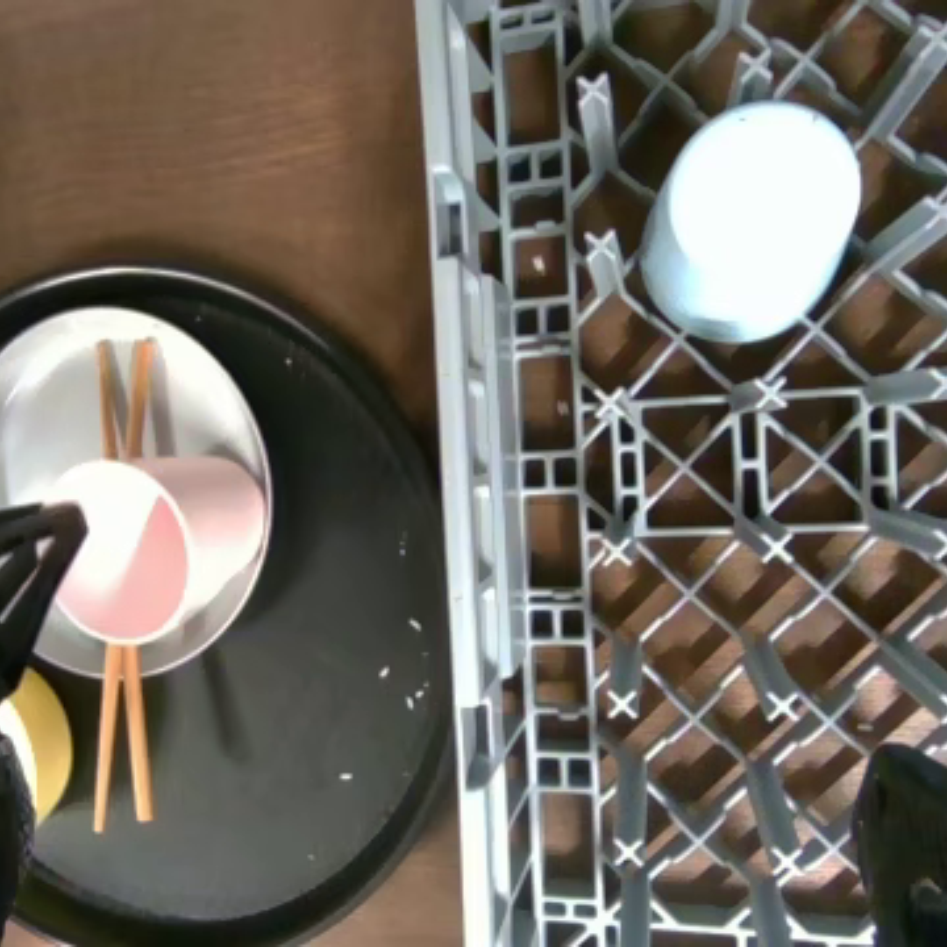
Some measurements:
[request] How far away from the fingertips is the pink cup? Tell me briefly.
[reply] Straight-line range from the fingertips to the pink cup: 284mm.
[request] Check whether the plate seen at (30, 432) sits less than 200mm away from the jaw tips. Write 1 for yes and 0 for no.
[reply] 0
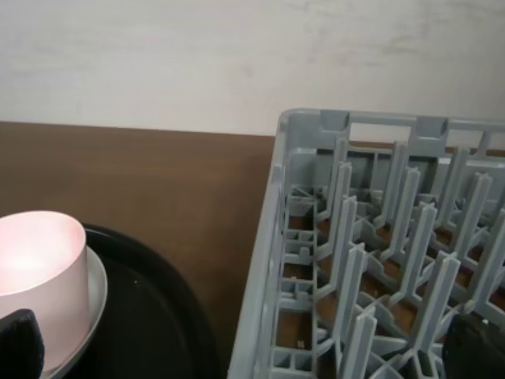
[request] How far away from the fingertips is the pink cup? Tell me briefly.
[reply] Straight-line range from the fingertips to the pink cup: 233mm.
